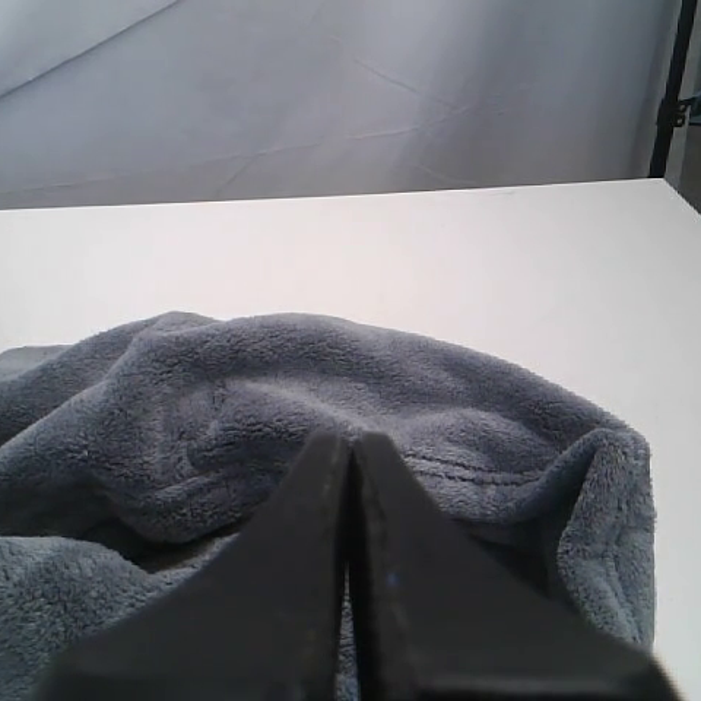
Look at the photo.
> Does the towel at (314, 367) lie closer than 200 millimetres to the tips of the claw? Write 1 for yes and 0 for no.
1
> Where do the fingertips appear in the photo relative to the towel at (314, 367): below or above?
below
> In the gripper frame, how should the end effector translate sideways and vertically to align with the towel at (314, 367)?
left: 9 millimetres, then down: 35 millimetres
